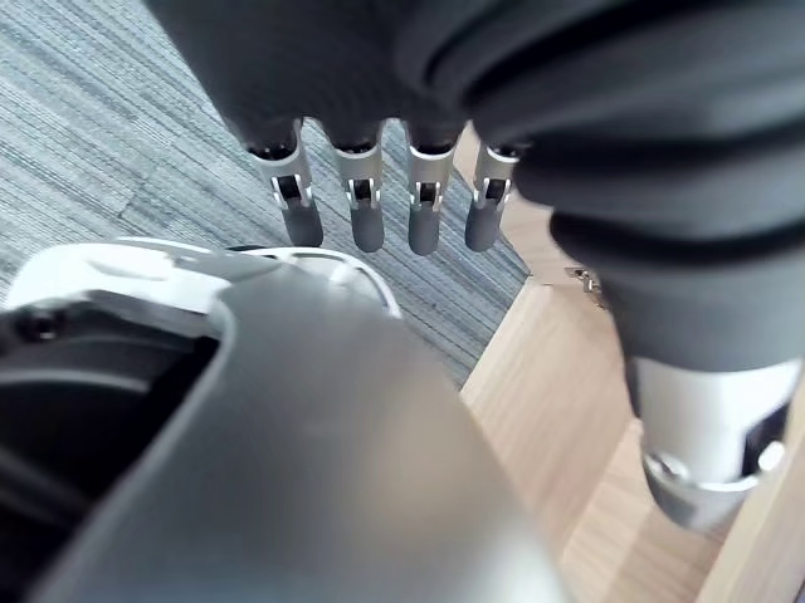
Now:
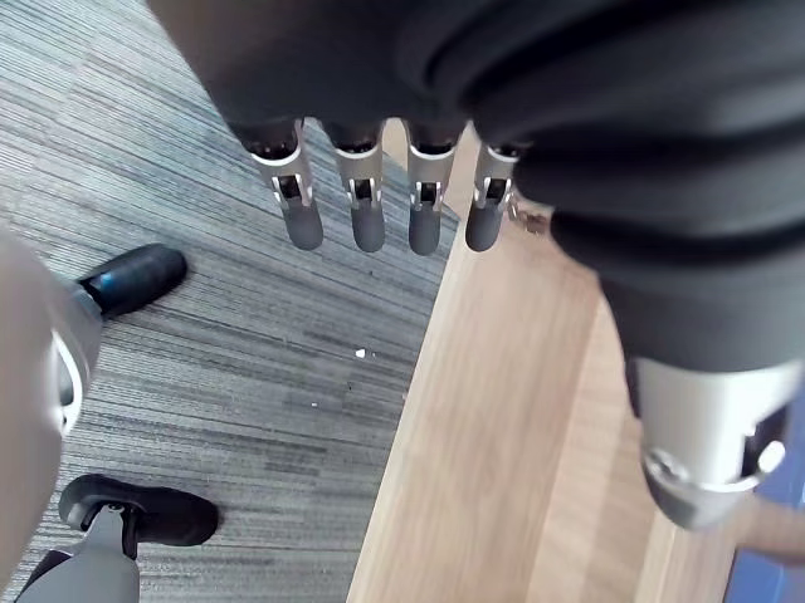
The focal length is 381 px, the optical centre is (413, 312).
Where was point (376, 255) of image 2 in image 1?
[441, 288]
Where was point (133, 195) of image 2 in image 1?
[250, 189]
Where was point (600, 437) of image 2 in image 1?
[619, 527]
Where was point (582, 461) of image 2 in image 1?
[595, 545]
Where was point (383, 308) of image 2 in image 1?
[436, 341]
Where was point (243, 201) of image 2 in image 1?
[339, 214]
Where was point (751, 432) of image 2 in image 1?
on the gripper
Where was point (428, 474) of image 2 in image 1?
hidden
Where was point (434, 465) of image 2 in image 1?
hidden
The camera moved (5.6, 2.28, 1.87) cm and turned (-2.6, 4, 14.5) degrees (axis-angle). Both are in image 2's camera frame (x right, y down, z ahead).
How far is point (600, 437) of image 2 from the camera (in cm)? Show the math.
Match in image 1: (619, 527)
Lens distortion: small
Corrected for the turn = (619, 527) rotated by (2.6, -4, -14.5) degrees = (624, 446)
Parallax in x = 624 − 600 = 24 px
Pixels from centre = 624 − 413 = 211 px
Depth = (focal length × move right − pixels from centre × move ahead) / parallax = (381 × 5.6 − 211 × 1.87) / 24 = (2133.6 − 394.57) / 24 = 1739.03 / 24 = 72.5 cm
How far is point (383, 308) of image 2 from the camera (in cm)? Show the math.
Match in image 1: (436, 341)
Lens distortion: small
Corrected for the turn = (436, 341) rotated by (2.6, -4, -14.5) degrees = (414, 320)
Parallax in x = 414 − 383 = 31 px
Pixels from centre = 414 − 413 = 1 px
Depth = (focal length × move right − pixels from centre × move ahead) / parallax = (381 × 5.6 − 1 × 1.87) / 31 = (2133.6 − 1.87) / 31 = 2131.73 / 31 = 68.8 cm
